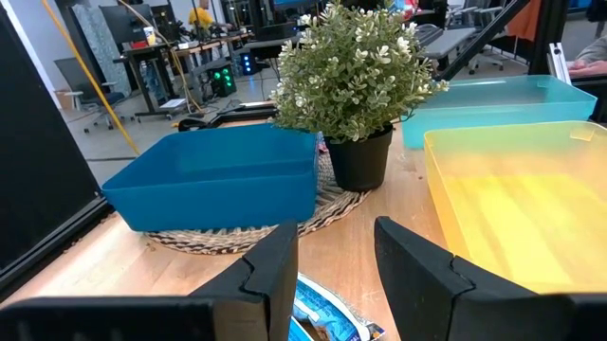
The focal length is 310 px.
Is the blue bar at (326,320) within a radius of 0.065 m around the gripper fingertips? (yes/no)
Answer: No
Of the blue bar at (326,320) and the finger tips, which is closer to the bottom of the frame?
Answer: The blue bar at (326,320)
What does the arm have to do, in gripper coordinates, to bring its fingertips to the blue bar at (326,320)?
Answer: 0.005 m right, 0.121 m down, 0.077 m forward
